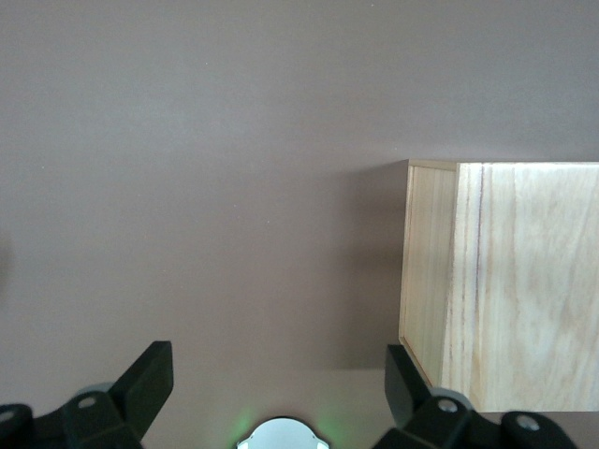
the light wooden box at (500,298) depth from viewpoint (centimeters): 46.7
